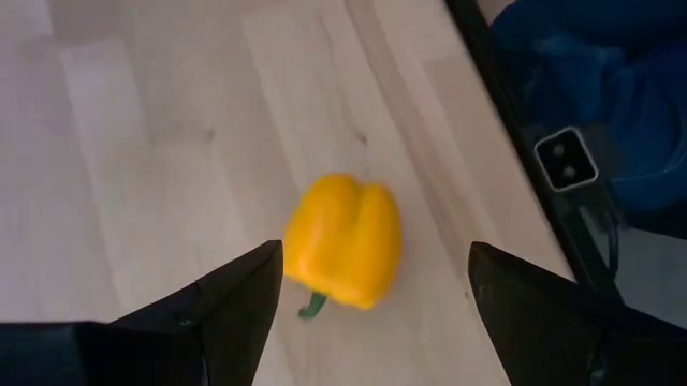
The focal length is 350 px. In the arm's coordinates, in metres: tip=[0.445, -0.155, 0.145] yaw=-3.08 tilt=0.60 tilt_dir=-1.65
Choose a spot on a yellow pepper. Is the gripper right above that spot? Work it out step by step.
Yellow pepper: pixel (344, 241)
Where the gripper would land: (350, 268)
Error right in the image ≈ -0.004 m
Error up in the image ≈ 0.015 m
Image right, in the arm's axes = (cos(yaw), sin(yaw)) = (cos(-3.08), sin(-3.08)) = (-0.998, -0.062)
Image up, in the arm's axes = (-sin(yaw), cos(yaw)) = (0.062, -0.998)
Move = error right × image right + error up × image up = -0.004 × (-0.998, -0.062) + 0.015 × (0.062, -0.998) = (0.005, -0.015) m
New position = tip + move = (0.445, -0.155) + (0.005, -0.015) = (0.450, -0.170) m
Length of the move = √(0.005² + (-0.015)²) = 0.016 m
Lined up (within 0.02 m)? 0.016 < 0.02, so yes
